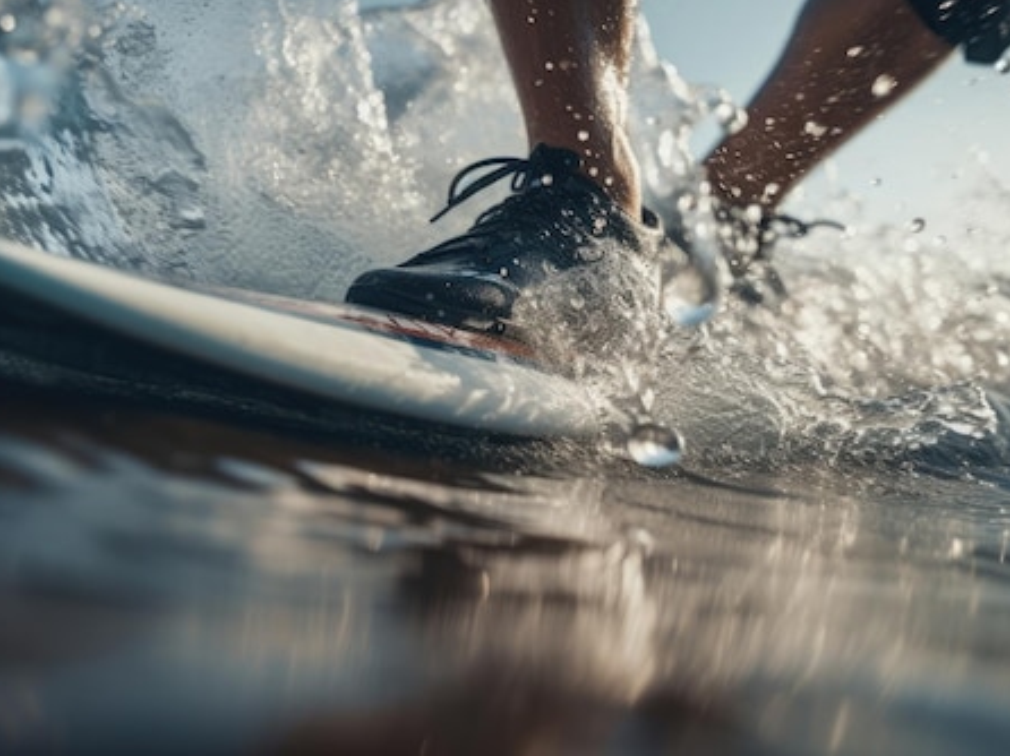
camera to the shoelace at <485, 179> distance pls
A: 117 centimeters
B: 199 centimeters
A

The spot at pixel <234, 64> vs the black sneaker at <508, 245>, which is nearer the lens?
A: the spot at pixel <234, 64>
B: the black sneaker at <508, 245>
B

Measure the straight-line distance from the spot at pixel <161, 179> to the spot at pixel <234, 64>.
A: 12 centimeters
B: 49 centimeters
C: 31 centimeters
D: 19 centimeters
D

